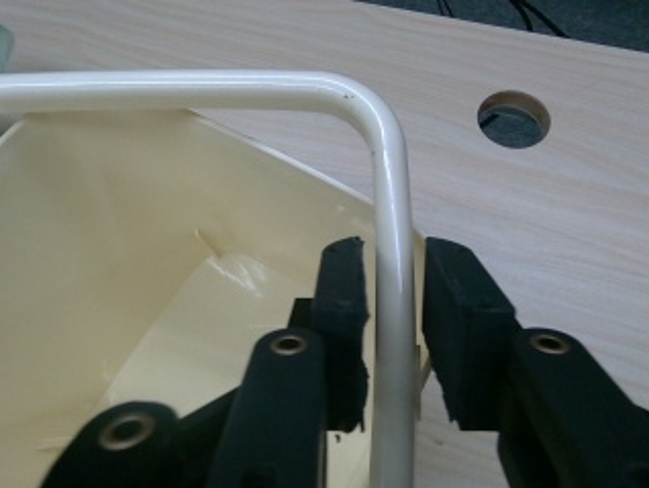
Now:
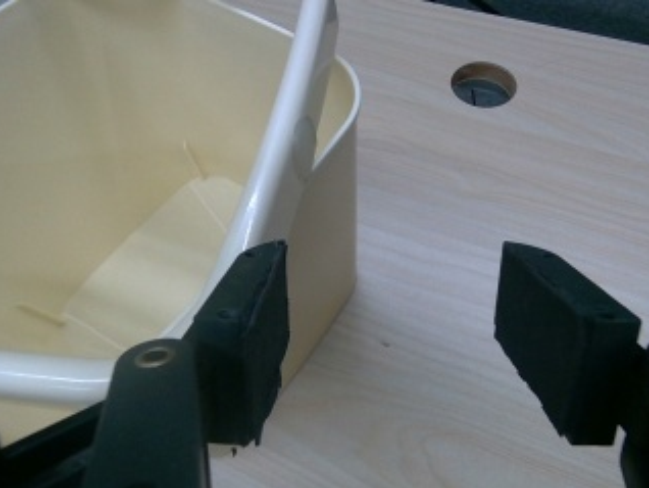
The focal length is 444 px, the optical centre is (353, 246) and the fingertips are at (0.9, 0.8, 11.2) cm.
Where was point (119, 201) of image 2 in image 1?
[131, 301]
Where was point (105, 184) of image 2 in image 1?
[114, 290]
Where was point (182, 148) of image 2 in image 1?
[194, 235]
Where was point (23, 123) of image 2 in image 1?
[18, 259]
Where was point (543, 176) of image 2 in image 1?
[588, 230]
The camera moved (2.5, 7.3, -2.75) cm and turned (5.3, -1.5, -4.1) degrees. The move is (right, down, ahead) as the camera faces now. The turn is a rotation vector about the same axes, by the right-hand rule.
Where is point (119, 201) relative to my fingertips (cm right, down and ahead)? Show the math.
Match in image 1: (131, 301)
Lens distortion: small
Without the rotation = (131, 301) rotated by (-5.3, 1.5, 4.1) degrees = (138, 327)
Disparity in y = 327 - 201 = 126 px
Pixels from centre = 327 - 246 = 81 px
Depth = (focal length * move down - pixels from centre * move ahead) / disparity = (444 * 7.3 - 81 * (-2.75)) / 126 = (3241.2 - (-222.75)) / 126 = 3463.95 / 126 = 27.5 cm
Right of the camera = (x - centre x) * depth / focal length = (119 - 353) * 27.5 / 444 = -14.5 cm
Down from the camera = (y - centre y) * depth / focal length = (201 - 246) * 27.5 / 444 = -2.8 cm
Offset = (right, down, depth) - fingertips = (-14.5, -2.8, 27.5) - (0.9, 0.8, 11.2) = (-15.4, -3.6, 16.3) cm
Between the fingers? no
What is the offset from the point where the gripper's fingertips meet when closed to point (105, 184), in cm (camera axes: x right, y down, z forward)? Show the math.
Match in image 1: (114, 290)
Lens distortion: small
Without the rotation = (114, 290) rotated by (-5.3, 1.5, 4.1) degrees = (122, 314)
Disparity in y = 314 - 184 = 130 px
Pixels from centre = 314 - 246 = 68 px
Depth = (focal length * move down - pixels from centre * move ahead) / disparity = (444 * 7.3 - 68 * (-2.75)) / 130 = (3241.2 - (-187)) / 130 = 3428.2 / 130 = 26.4 cm
Right of the camera ~ -14.9 cm
Down from the camera ~ -3.7 cm
Offset = (right, down, depth) - fingertips = (-14.9, -3.7, 26.4) - (0.9, 0.8, 11.2) = (-15.8, -4.5, 15.2) cm
Between the fingers? no
